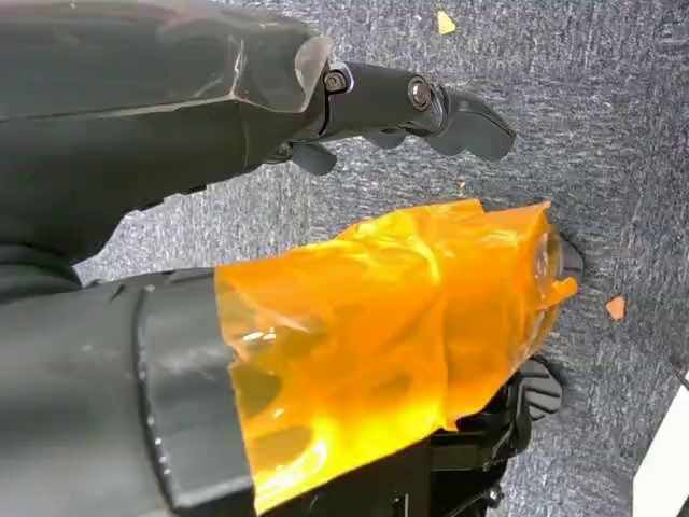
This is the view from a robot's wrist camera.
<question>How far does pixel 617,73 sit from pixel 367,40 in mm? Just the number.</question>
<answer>381</answer>
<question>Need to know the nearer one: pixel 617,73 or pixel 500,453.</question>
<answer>pixel 500,453</answer>
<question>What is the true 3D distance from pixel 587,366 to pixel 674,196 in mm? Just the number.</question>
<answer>257</answer>
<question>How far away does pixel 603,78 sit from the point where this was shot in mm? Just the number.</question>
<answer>555</answer>
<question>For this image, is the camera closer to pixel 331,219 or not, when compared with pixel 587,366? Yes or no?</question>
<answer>no</answer>
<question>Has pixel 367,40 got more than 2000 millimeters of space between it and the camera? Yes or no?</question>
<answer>no</answer>
